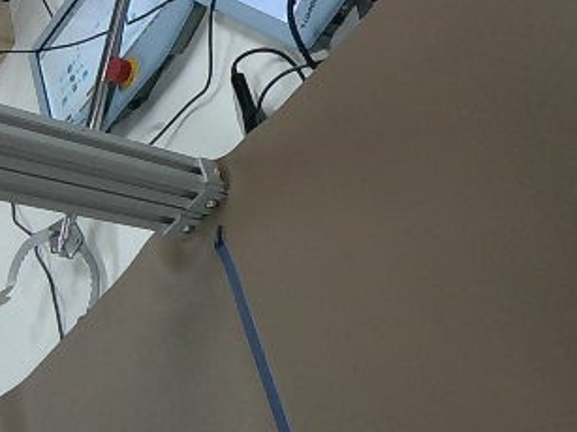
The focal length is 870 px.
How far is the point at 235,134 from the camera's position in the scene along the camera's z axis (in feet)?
2.855

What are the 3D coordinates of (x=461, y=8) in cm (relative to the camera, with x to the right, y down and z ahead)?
(11.3, -13.5, 55.3)

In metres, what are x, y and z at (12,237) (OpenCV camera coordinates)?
(-0.364, 0.027, 1.180)

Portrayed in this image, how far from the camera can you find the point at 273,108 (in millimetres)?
827

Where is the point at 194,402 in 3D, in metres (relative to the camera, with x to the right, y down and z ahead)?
(-0.071, 0.141, 0.680)

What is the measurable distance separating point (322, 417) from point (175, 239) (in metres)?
0.220

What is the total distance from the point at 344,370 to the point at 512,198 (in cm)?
16.2

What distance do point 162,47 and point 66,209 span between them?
35.8 centimetres

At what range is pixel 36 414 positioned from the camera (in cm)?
84.4

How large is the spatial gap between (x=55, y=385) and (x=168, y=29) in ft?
1.264

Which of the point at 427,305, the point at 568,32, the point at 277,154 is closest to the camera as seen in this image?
the point at 568,32

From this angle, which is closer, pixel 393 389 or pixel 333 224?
pixel 393 389

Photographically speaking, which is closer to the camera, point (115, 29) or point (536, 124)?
point (536, 124)

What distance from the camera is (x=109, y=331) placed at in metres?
0.780

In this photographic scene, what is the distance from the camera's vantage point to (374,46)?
23.78 inches

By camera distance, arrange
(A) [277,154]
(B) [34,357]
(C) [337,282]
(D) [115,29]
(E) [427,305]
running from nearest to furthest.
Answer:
(E) [427,305] → (C) [337,282] → (A) [277,154] → (D) [115,29] → (B) [34,357]

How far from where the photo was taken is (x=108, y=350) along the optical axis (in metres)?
0.778

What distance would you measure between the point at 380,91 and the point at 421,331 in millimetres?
168

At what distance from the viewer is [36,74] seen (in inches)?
45.16

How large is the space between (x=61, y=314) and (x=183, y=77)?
1.054ft

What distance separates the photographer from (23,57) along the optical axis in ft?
4.108

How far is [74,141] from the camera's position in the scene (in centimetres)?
60.2

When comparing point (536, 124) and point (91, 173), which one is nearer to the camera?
point (536, 124)
